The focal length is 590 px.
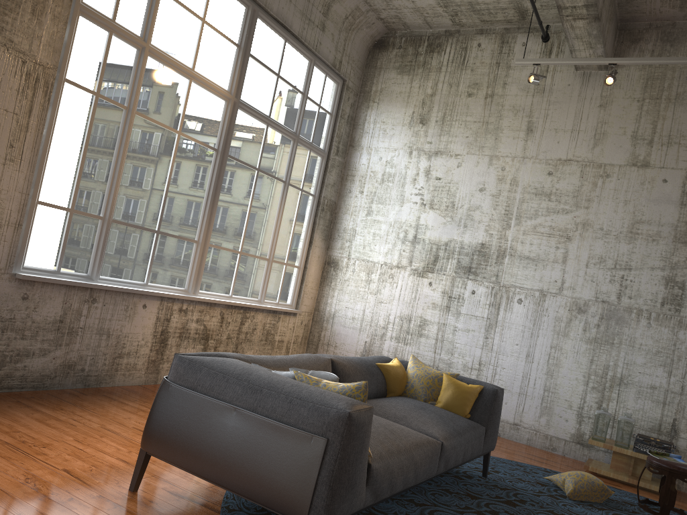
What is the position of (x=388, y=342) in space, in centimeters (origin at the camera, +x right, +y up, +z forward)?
(62, -90, 818)

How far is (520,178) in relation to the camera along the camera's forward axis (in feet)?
25.0

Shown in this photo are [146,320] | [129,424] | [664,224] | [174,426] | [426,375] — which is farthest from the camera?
[664,224]

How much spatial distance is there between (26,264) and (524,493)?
15.0 ft

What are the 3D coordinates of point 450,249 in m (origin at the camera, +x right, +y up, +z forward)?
(1.43, 0.36, 7.93)

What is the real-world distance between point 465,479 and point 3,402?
149 inches

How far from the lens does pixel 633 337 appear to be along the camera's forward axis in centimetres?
679

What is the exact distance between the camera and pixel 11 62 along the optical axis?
444 cm

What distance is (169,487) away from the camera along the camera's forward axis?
3.56 meters

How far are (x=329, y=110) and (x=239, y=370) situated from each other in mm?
5890

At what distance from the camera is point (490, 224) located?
772 cm

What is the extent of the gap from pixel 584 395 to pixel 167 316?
190 inches

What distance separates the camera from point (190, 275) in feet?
21.5

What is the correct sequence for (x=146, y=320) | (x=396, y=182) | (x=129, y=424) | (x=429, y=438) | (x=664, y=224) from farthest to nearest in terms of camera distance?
(x=396, y=182), (x=664, y=224), (x=146, y=320), (x=129, y=424), (x=429, y=438)

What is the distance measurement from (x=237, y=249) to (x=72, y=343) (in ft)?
7.77

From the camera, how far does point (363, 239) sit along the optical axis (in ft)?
28.1

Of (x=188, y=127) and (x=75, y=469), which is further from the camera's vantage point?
(x=188, y=127)

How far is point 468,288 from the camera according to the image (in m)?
7.75

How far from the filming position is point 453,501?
14.5 ft

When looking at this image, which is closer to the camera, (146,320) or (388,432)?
(388,432)

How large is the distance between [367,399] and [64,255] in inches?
114

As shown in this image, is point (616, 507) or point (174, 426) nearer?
point (174, 426)

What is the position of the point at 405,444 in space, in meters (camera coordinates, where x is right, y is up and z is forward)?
(0.38, -1.04, 3.67)
